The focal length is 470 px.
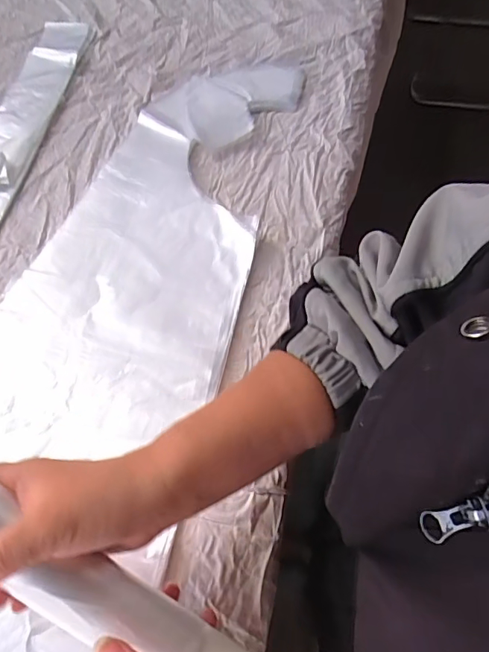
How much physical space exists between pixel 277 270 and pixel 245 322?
0.066 metres

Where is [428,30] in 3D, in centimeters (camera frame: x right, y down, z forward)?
(64.2, -103.0, 179.8)

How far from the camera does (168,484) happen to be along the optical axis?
24.9 centimetres

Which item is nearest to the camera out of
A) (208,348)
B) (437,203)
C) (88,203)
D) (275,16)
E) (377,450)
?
(377,450)

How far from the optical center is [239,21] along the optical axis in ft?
2.114

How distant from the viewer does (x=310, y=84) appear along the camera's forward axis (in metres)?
0.582

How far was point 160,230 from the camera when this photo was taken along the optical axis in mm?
458

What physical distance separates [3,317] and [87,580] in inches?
10.07

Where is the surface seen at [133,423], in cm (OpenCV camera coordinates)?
(-9.0, 8.0, 36.8)

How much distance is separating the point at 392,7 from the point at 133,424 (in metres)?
0.834

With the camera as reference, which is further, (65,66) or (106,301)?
(65,66)

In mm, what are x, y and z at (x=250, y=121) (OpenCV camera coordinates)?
(4, -221, 538)

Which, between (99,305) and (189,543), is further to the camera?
(99,305)

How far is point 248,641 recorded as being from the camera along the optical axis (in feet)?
1.003

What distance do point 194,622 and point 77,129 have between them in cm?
50.8

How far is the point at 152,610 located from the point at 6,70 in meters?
0.629

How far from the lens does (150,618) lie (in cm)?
24.1

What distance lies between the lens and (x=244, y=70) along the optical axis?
58.6 centimetres

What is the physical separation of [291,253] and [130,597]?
325 mm

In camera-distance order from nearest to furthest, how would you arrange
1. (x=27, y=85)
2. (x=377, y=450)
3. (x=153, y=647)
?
1. (x=377, y=450)
2. (x=153, y=647)
3. (x=27, y=85)

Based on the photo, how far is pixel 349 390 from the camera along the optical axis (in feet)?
0.971

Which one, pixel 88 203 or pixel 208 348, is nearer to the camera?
pixel 208 348

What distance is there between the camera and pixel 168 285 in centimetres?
43.0
